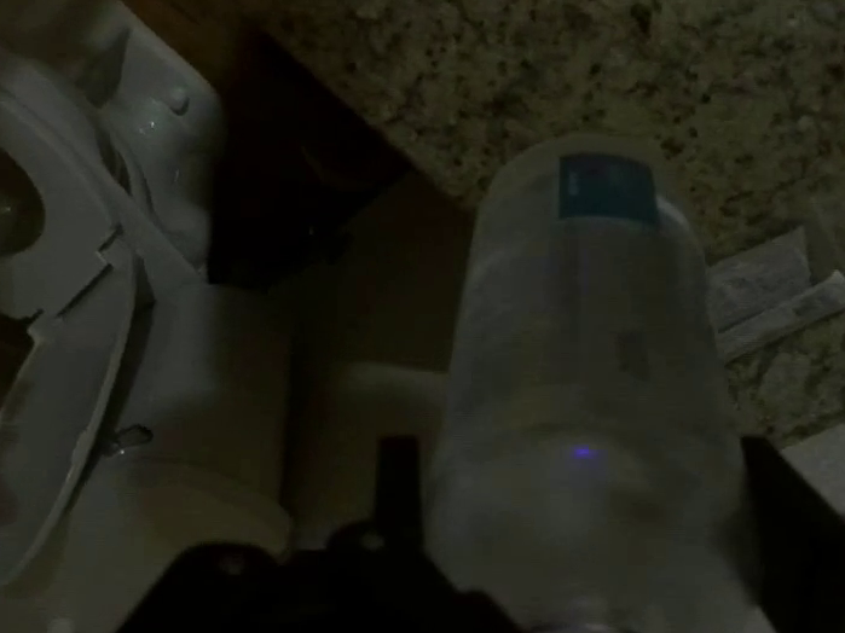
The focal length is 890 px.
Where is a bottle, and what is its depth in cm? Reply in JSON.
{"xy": [584, 494], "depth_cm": 14.1}
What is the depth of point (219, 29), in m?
1.494
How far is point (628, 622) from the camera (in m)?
0.138
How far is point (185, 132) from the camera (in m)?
1.569
